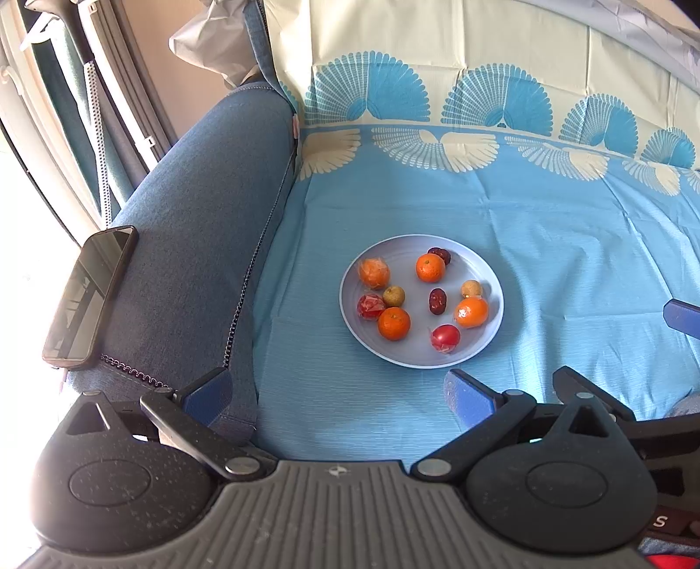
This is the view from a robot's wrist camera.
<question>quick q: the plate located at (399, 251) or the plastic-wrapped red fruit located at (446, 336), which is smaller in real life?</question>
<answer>The plastic-wrapped red fruit</answer>
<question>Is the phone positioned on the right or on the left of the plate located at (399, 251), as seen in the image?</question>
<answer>Left</answer>
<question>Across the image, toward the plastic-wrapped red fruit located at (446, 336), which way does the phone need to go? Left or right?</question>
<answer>Right</answer>
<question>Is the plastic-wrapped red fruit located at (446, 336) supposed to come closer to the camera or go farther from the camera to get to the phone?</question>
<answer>Closer</answer>
